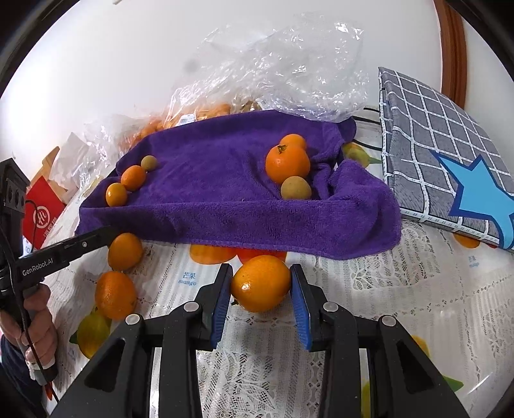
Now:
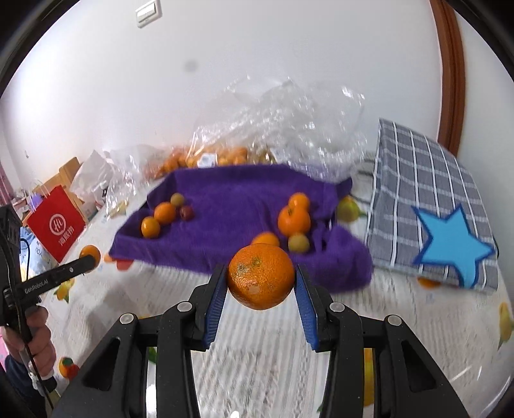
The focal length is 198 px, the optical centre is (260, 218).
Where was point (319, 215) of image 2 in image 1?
[320, 157]
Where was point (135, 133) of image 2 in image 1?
[113, 110]
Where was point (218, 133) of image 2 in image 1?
[198, 92]
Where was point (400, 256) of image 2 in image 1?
[434, 204]
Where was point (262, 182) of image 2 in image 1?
[248, 132]
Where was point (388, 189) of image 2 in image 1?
[401, 130]
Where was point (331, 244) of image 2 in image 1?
[343, 184]
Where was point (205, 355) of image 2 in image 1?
hidden
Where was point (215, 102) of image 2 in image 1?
[194, 60]
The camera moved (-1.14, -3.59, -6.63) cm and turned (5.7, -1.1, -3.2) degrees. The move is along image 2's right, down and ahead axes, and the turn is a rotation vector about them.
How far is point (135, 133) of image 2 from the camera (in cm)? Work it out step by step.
Same point in image 1: (113, 110)
Lens distortion: too large to triangulate
Estimated depth ≈ 54.4 cm
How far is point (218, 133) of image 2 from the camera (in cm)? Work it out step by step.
Same point in image 1: (198, 92)
Lens distortion: too large to triangulate
Estimated depth ≈ 44.6 cm
